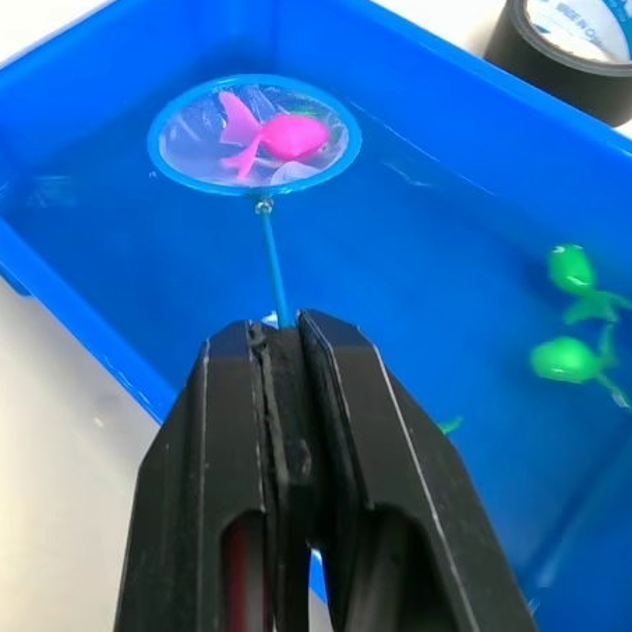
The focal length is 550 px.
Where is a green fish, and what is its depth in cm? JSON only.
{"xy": [574, 275], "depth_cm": 21.9}
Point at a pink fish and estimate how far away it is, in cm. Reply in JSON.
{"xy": [292, 137], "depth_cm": 19.7}
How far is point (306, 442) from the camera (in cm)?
6.5
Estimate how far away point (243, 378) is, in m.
0.068
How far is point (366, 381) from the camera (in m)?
0.068
